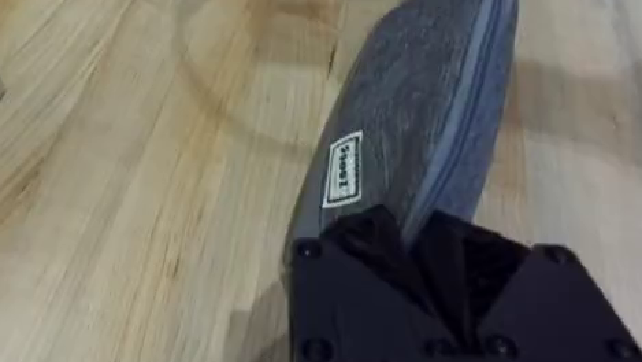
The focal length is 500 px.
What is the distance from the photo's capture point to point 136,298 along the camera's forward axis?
225 mm

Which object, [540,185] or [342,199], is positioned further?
[540,185]

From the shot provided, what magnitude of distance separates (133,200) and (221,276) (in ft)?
0.20

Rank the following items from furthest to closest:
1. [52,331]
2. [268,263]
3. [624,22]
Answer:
[624,22], [268,263], [52,331]

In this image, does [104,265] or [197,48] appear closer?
[104,265]

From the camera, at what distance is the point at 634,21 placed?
45.0 centimetres

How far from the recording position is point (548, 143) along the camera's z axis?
34.6cm

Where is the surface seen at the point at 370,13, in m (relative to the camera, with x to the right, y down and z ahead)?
(0.035, -0.122, 0.369)

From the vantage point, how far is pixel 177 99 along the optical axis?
287mm

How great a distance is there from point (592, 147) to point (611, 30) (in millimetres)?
140

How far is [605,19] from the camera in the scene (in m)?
0.44

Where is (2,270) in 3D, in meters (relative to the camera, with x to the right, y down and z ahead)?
(-0.144, 0.041, 0.214)

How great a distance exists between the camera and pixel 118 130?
0.27m

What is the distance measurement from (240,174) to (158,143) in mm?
49

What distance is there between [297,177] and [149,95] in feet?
0.32

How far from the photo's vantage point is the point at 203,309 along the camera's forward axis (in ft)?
0.76

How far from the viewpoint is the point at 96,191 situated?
0.806 ft

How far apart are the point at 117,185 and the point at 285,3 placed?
0.596ft

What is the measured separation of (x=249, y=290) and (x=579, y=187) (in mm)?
225

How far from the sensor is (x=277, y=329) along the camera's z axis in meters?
0.23

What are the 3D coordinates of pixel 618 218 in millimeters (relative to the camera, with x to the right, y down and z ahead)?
(184, 23, 327)

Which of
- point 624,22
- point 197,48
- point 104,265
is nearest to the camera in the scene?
point 104,265

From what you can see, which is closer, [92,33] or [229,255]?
[229,255]
